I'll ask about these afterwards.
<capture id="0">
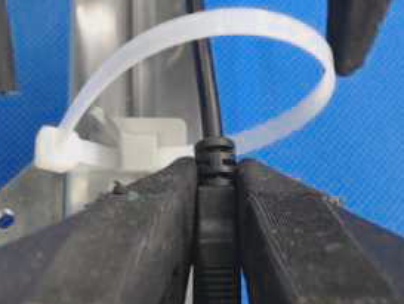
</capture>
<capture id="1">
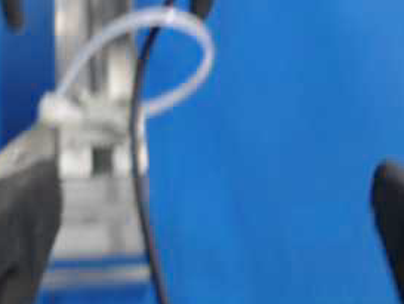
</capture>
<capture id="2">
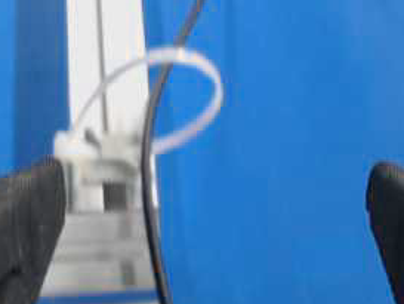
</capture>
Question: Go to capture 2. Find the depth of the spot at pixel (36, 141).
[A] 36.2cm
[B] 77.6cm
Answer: [A]

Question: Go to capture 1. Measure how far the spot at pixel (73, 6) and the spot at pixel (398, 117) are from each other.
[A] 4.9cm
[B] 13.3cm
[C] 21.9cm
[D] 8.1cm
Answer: [B]

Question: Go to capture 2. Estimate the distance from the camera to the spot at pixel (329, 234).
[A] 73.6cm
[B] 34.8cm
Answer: [B]

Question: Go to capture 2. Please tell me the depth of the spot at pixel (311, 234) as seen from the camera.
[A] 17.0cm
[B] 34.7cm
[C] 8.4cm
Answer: [B]

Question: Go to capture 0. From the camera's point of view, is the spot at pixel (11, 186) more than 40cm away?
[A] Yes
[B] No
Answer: [B]

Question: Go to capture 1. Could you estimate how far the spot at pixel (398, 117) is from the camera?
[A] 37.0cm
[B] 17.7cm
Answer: [A]

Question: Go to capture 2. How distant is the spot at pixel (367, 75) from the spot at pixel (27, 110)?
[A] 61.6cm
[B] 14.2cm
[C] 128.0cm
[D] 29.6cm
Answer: [B]

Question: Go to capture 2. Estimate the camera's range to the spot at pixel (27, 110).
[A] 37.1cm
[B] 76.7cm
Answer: [A]

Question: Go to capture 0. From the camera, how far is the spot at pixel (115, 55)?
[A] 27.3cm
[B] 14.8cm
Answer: [B]

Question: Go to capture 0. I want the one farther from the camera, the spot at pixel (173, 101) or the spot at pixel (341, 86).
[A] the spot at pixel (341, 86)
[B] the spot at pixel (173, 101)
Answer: [A]

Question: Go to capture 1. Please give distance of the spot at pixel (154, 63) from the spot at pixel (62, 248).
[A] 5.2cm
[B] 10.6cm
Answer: [B]

